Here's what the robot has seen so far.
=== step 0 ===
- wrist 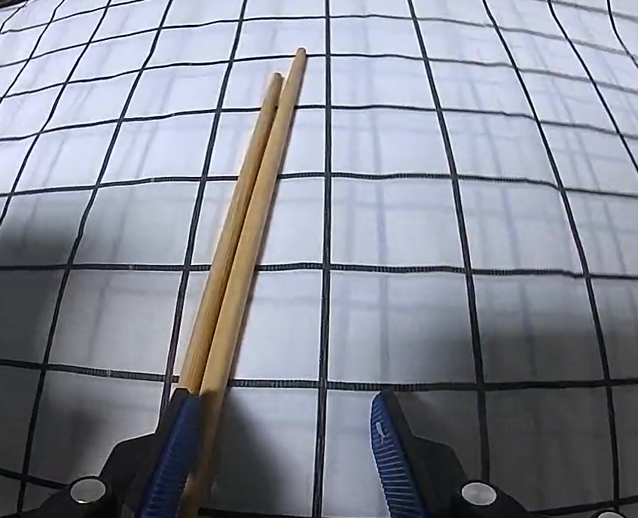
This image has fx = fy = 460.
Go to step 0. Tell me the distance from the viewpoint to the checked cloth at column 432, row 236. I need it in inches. about 6.1 in
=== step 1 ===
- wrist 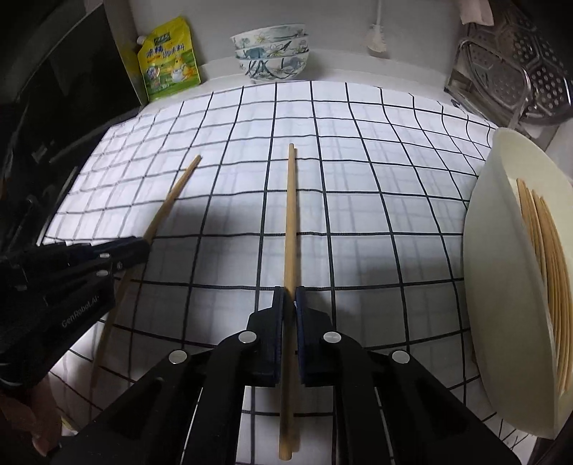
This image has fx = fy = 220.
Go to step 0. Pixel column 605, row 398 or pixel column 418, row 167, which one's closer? pixel column 605, row 398
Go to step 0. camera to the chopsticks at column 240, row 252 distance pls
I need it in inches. about 5.9 in
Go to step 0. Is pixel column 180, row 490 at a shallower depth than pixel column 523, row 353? yes
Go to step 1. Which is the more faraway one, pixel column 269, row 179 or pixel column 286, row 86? pixel column 286, row 86
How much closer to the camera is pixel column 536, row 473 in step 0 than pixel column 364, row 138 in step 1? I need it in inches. 3.5 in
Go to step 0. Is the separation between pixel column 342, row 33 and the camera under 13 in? yes
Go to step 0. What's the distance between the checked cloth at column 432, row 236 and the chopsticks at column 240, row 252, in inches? about 2.5 in
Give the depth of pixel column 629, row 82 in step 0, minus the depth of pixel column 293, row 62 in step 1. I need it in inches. -1.3 in
